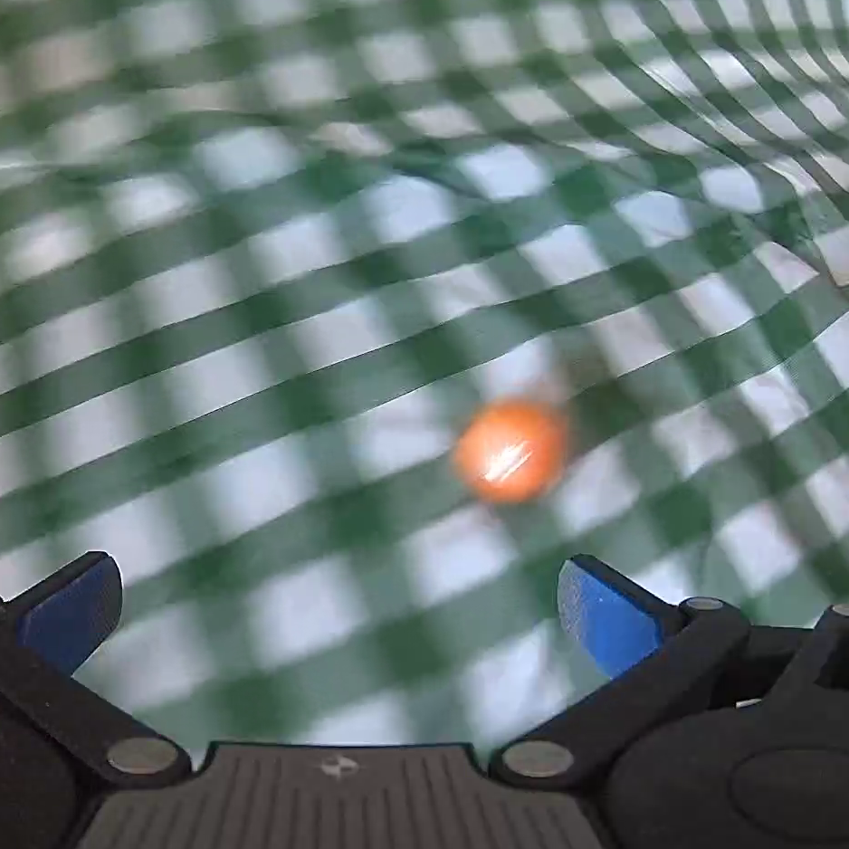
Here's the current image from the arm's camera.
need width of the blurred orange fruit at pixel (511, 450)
Something like 4.6 centimetres.
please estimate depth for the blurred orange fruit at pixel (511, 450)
It's roughly 24.9 centimetres from the lens.
